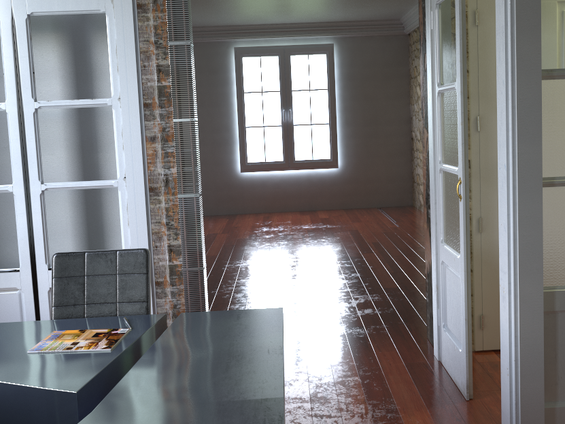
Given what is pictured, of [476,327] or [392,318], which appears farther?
[392,318]

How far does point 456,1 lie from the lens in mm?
2836

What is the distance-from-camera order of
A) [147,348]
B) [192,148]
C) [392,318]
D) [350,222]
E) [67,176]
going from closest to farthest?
[147,348] < [192,148] < [67,176] < [392,318] < [350,222]

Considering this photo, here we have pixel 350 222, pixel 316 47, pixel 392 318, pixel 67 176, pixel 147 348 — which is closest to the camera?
pixel 147 348

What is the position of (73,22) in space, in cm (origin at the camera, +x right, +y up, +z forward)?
(-120, 109, 345)

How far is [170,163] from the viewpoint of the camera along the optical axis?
3.21m

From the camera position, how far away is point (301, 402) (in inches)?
126

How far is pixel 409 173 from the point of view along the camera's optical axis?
32.2 ft

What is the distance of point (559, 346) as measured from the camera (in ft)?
8.20

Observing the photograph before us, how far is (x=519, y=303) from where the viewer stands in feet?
7.73

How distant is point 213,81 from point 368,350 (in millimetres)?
6674

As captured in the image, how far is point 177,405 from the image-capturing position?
1.76 m

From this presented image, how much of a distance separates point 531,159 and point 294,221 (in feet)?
21.9

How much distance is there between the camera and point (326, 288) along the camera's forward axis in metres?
5.26

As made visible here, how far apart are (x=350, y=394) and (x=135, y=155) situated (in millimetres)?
1702

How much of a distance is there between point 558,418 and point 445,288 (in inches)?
39.8

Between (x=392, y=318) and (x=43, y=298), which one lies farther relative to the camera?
(x=392, y=318)

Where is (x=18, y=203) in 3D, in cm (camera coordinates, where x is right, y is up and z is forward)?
(-140, 5, 325)

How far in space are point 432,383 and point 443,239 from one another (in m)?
0.79

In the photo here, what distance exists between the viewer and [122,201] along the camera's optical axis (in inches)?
128

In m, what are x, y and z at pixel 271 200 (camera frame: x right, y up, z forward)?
(-0.18, 0.19, 9.86)

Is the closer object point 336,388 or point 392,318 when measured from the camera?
point 336,388

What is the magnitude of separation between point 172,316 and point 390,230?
16.1 feet
